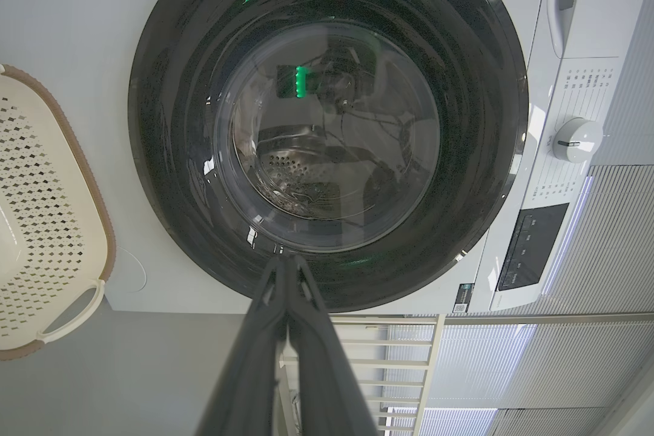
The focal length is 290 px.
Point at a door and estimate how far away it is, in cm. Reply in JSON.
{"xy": [169, 151], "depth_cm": 35.9}
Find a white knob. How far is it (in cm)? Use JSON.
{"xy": [574, 140], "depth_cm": 31.2}
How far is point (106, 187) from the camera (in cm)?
43.3
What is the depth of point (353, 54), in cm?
34.4
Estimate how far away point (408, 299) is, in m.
0.46
